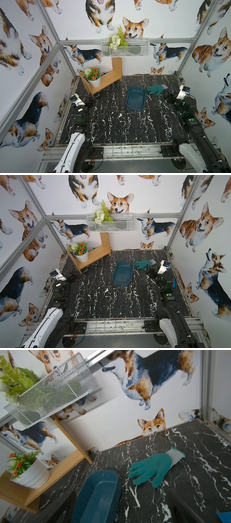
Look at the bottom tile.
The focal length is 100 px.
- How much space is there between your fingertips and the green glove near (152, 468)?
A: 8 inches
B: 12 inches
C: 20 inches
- B
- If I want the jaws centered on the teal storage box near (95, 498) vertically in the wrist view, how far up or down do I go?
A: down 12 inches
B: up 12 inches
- A
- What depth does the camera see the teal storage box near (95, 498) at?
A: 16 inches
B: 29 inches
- A
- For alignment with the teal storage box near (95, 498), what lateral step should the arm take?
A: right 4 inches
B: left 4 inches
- B
